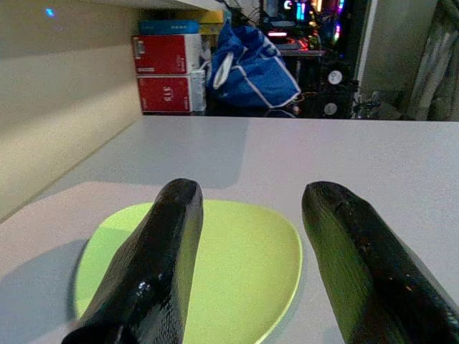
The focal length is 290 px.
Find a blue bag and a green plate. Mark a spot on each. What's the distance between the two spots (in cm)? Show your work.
Blue bag: pixel (251, 77), depth ≈ 83.6 cm
Green plate: pixel (249, 259), depth ≈ 27.8 cm
Difference in the image plane ≈ 35.6 cm
Depth difference = 83.6 - 27.8 = 55.8 cm
Straight-line distance = √(difference in the image plane² + depth difference²) = √(35.6² + 55.8²) = 66.2 cm
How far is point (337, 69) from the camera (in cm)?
99.0
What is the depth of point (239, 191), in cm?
41.9
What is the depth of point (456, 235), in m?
0.319
